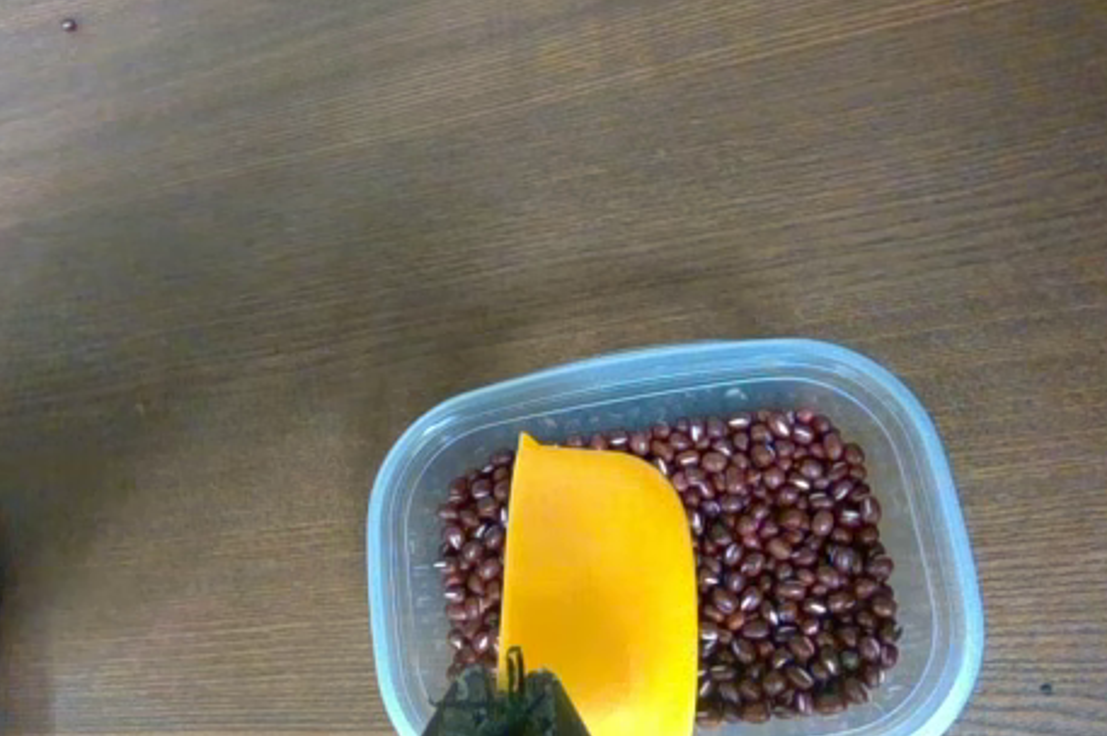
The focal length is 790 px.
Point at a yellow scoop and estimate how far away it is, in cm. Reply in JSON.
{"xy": [601, 562], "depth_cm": 11.4}
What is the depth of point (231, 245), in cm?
35.6
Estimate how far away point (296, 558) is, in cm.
31.4
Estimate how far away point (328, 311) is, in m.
0.34
